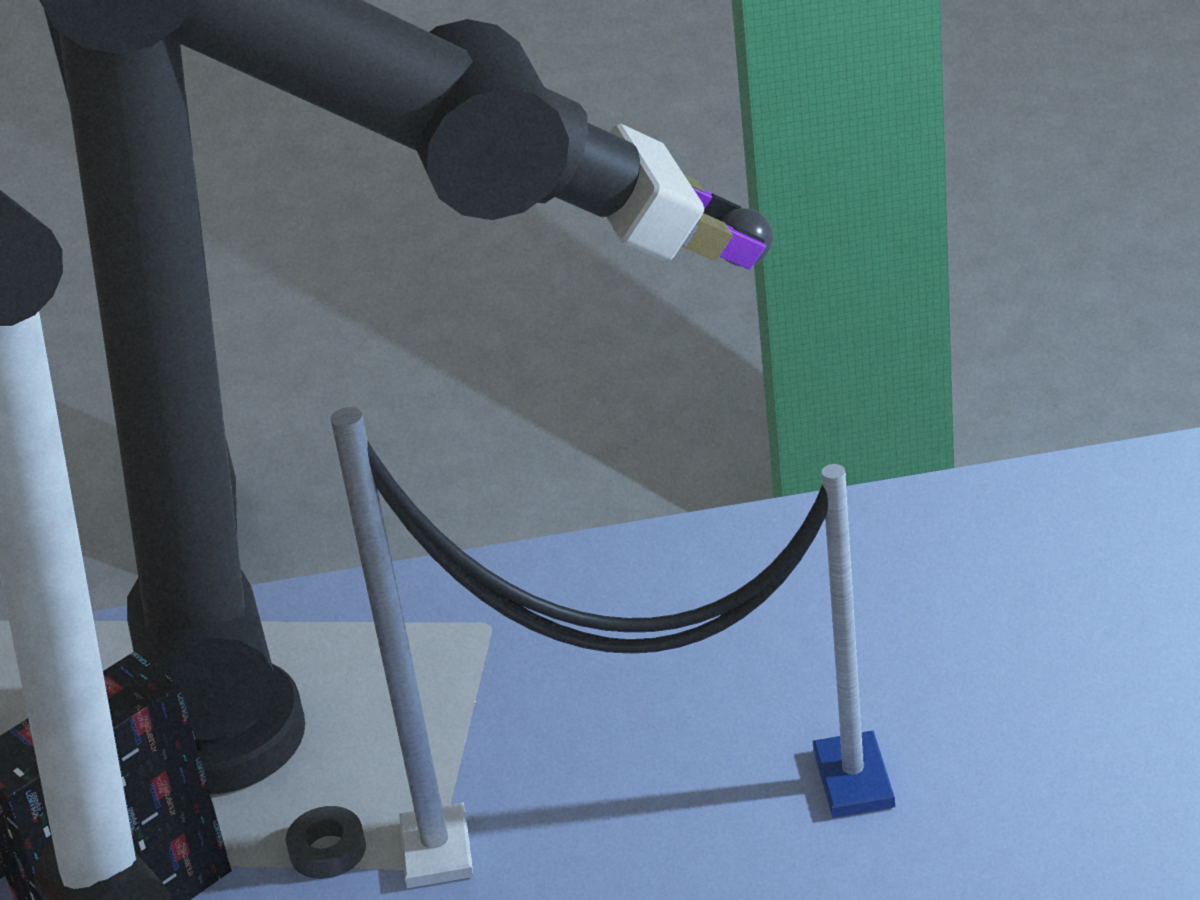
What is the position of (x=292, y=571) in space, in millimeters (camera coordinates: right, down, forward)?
(-440, 174, 3642)

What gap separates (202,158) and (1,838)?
2.84m

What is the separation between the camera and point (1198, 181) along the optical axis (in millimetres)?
4200

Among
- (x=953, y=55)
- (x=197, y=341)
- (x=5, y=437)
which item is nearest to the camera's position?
(x=5, y=437)

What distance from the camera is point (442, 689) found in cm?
219.1

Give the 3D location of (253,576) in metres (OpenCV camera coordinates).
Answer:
(-0.496, 0.181, 3.643)

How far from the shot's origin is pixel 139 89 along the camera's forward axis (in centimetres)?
176.5

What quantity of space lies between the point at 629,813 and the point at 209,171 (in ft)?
9.01

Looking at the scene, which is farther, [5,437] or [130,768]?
[130,768]

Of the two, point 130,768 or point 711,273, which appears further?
point 711,273

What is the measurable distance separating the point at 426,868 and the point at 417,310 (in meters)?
2.22

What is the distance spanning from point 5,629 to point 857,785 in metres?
0.81

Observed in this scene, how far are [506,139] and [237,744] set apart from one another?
1.939ft

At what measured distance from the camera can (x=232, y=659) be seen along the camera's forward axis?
2.05m

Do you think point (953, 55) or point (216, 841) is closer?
point (216, 841)

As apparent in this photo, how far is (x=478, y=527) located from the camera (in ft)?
12.06

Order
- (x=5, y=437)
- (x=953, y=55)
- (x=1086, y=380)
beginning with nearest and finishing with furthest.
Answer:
(x=5, y=437)
(x=1086, y=380)
(x=953, y=55)

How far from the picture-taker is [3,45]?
5061 millimetres

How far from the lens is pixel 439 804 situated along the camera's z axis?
2001 mm

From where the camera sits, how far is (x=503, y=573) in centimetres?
230.7

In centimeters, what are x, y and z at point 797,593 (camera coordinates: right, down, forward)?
(17.4, 12.7, 224.2)

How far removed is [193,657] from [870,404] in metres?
1.52

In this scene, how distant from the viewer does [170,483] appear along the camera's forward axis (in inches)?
77.11
